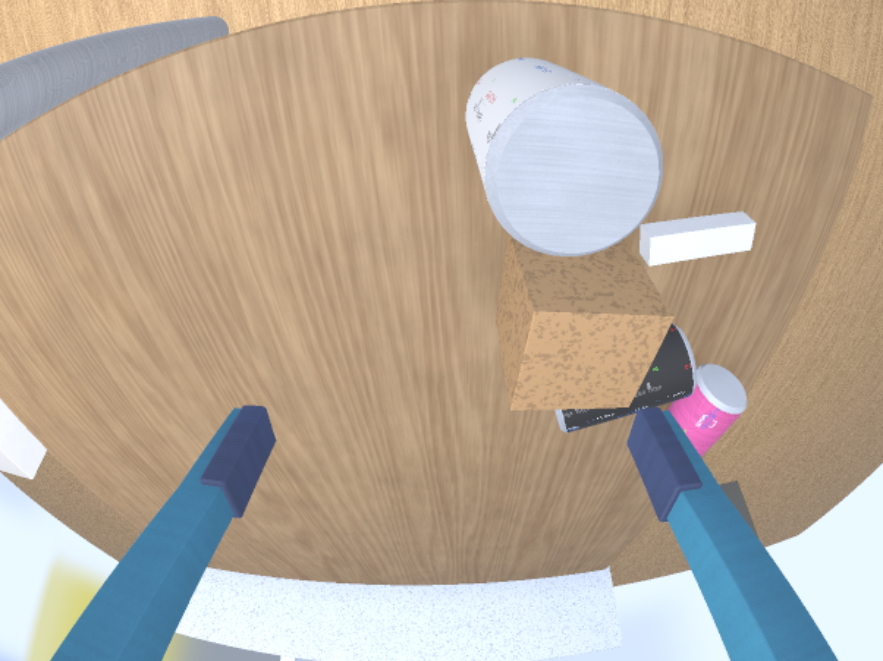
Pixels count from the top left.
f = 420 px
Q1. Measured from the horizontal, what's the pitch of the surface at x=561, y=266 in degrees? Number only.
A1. 90

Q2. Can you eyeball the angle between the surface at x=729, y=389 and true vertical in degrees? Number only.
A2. 0

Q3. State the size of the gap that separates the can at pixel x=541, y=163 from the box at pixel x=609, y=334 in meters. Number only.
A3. 0.043

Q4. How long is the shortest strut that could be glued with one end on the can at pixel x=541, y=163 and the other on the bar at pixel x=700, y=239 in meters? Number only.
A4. 0.080

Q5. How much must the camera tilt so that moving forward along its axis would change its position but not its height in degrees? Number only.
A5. 48

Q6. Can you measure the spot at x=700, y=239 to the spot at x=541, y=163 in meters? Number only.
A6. 0.193

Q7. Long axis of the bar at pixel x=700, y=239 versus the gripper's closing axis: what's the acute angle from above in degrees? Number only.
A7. 13

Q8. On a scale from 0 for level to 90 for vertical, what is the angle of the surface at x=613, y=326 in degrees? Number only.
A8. 0

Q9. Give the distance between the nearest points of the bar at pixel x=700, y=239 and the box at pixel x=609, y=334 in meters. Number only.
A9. 0.014

